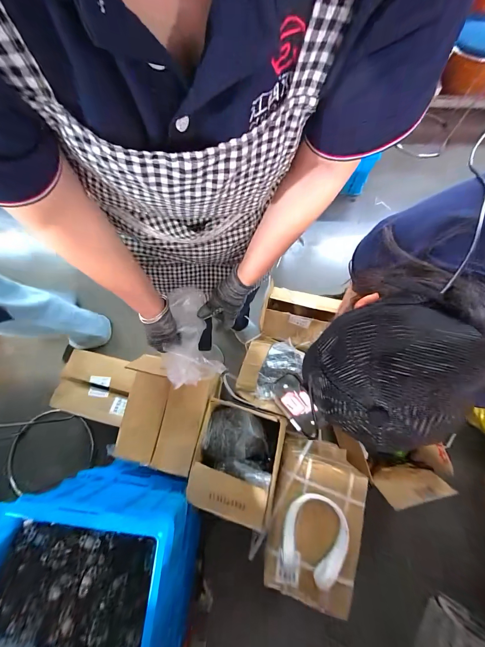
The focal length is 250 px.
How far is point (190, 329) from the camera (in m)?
0.525
